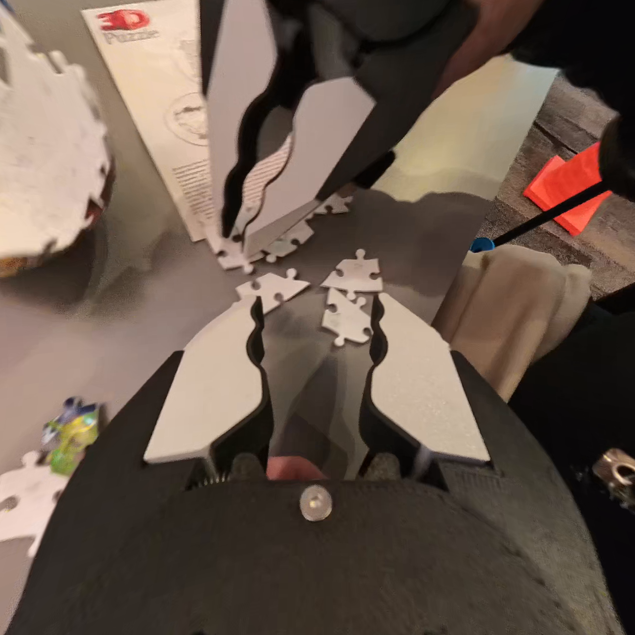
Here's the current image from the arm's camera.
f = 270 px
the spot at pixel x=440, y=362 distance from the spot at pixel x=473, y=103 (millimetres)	279
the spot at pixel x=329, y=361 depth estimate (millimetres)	160
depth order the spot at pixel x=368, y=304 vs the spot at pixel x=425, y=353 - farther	spot at pixel x=368, y=304
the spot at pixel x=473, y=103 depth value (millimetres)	241
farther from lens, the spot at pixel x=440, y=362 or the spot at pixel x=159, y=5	spot at pixel x=159, y=5
